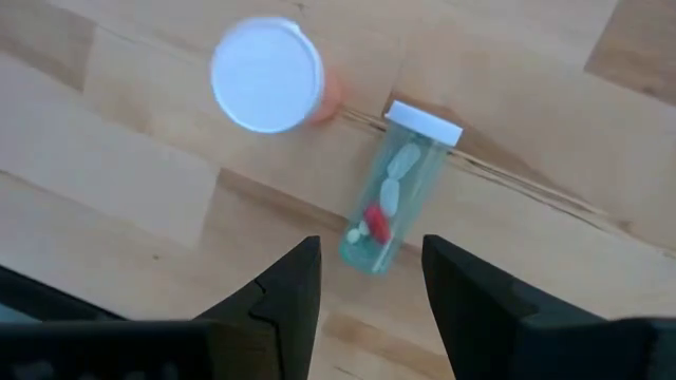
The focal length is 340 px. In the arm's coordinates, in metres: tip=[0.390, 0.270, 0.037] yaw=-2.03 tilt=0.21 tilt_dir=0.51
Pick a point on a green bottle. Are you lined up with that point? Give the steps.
Green bottle: at (393, 201)
Going straight down, the gripper lands at: (384, 212)
Gap right in the image ≈ 0.004 m
Gap up in the image ≈ 0.005 m
Image right, in the arm's axes = (cos(yaw), sin(yaw)) = (cos(-2.03), sin(-2.03)) = (-0.443, -0.896)
Image up, in the arm's axes = (-sin(yaw), cos(yaw)) = (0.896, -0.443)
Move = gap right × image right + gap up × image up = 0.004 × (-0.443, -0.896) + 0.005 × (0.896, -0.443) = (0.003, -0.006) m
Target = tip + move = (0.390, 0.270) + (0.003, -0.006) = (0.393, 0.264) m
Distance to move = √(0.003² + (-0.006)²) = 0.007 m
Lined up (within 0.02 m)? 0.007 < 0.02, so yes
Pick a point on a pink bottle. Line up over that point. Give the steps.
Pink bottle: at (273, 76)
Going straight down, the gripper lands at: (384, 212)
Gap right in the image ≈ -0.023 m
Gap up in the image ≈ 0.051 m
Image right, in the arm's axes = (cos(yaw), sin(yaw)) = (cos(-2.03), sin(-2.03)) = (-0.443, -0.896)
Image up, in the arm's axes = (-sin(yaw), cos(yaw)) = (0.896, -0.443)
Move = gap right × image right + gap up × image up = -0.023 × (-0.443, -0.896) + 0.051 × (0.896, -0.443) = (0.056, -0.002) m
Target = tip + move = (0.390, 0.270) + (0.056, -0.002) = (0.446, 0.268) m
Distance to move = √(0.056² + (-0.002)²) = 0.056 m
Lined up before the move (within 0.02 m)? 0.056 ≥ 0.02, so no
